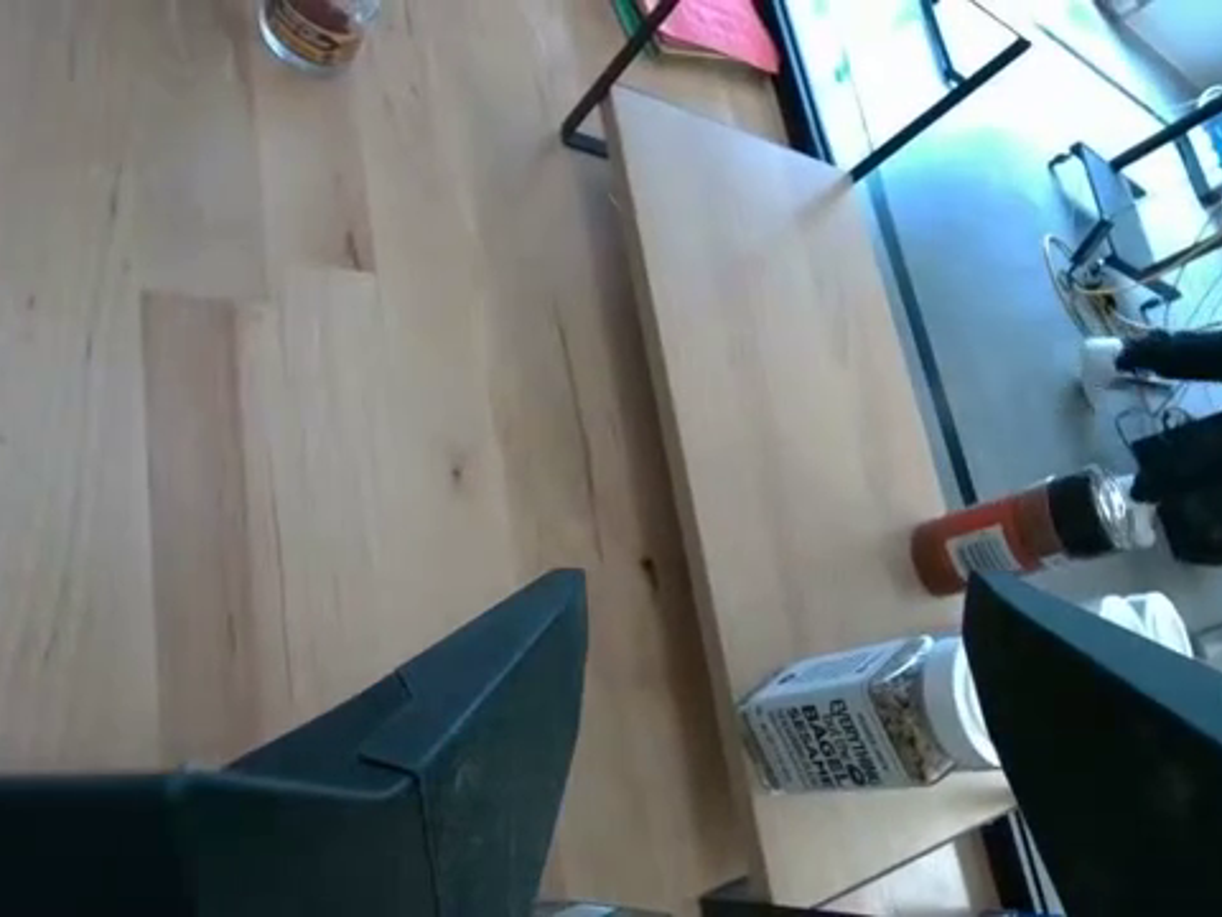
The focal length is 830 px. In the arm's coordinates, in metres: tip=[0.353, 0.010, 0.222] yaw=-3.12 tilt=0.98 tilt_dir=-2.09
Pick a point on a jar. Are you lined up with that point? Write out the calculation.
Jar: pixel (299, 36)
Spot straight below the gripper: (308, 748)
Gap right in the image ~ -0.065 m
Gap up in the image ~ 0.284 m
Image right, in the arm's axes = (cos(yaw), sin(yaw)) = (cos(-3.12), sin(-3.12)) = (-1.000, -0.022)
Image up, in the arm's axes = (-sin(yaw), cos(yaw)) = (0.022, -1.000)
Move = gap right * image right + gap up * image up = -0.065 * (-1.000, -0.022) + 0.284 * (0.022, -1.000) = (0.071, -0.283) m
New position = tip + move = (0.353, 0.010) + (0.071, -0.283) = (0.424, -0.273) m
Length of the move = sqrt(0.071**2 + (-0.283)**2) = 0.292 m
Lined up (within 0.02 m)? 0.292 >= 0.02, so no
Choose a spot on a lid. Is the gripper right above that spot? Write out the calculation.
Lid: pixel (950, 686)
Spot straight below the gripper: (308, 748)
Gap right in the image ~ 0.158 m
Gap up in the image ~ 0.019 m
Image right, in the arm's axes = (cos(yaw), sin(yaw)) = (cos(-3.12), sin(-3.12)) = (-1.000, -0.022)
Image up, in the arm's axes = (-sin(yaw), cos(yaw)) = (0.022, -1.000)
Move = gap right * image right + gap up * image up = 0.158 * (-1.000, -0.022) + 0.019 * (0.022, -1.000) = (-0.158, -0.022) m
New position = tip + move = (0.353, 0.010) + (-0.158, -0.022) = (0.195, -0.012) m
Length of the move = sqrt((-0.158)**2 + (-0.022)**2) = 0.160 m
Lined up (within 0.02 m)? 0.160 >= 0.02, so no
